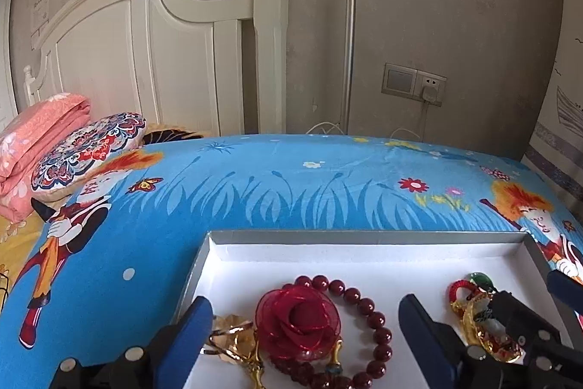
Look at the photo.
- How broad is the red rose at (298, 321)? Measure in m. Format: JSON
- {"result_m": 0.047}
- Of the two, the red rose at (298, 321) and the white headboard, which is closest to the camera? Format: JSON
- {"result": "red rose"}
